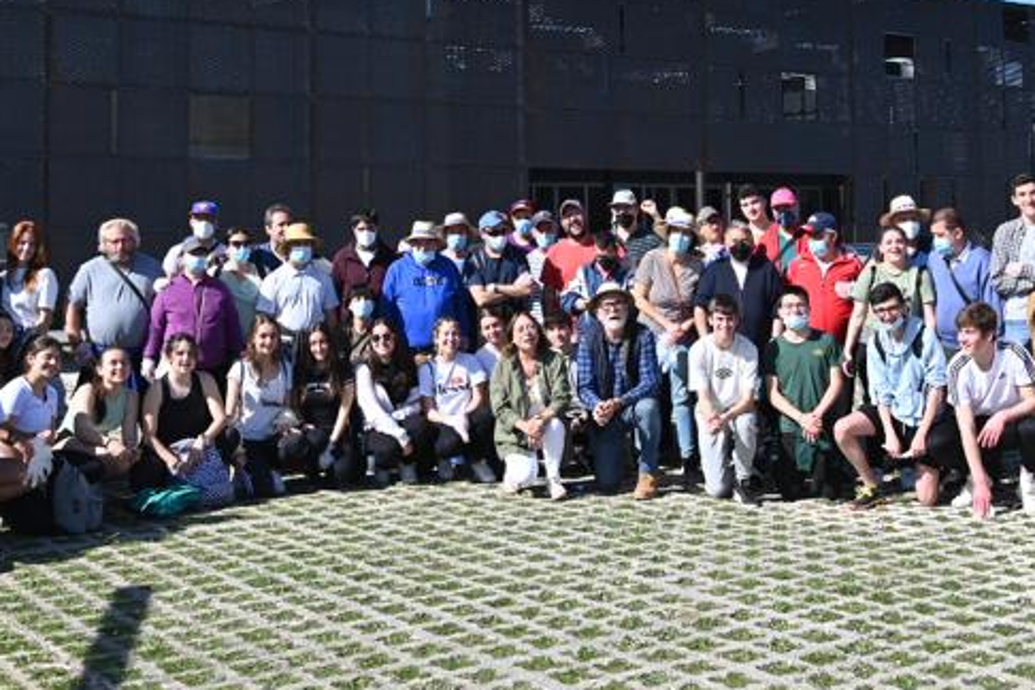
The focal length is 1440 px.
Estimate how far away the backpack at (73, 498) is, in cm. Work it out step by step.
Endpoints: (72, 463), (72, 534)
Actual span ≈ 39.7 cm
Apparent span = 534 − 463 = 71 px
Distance = focal length × actual span / apparent span = 1440 × 39.7 / 71 = 805.2 cm
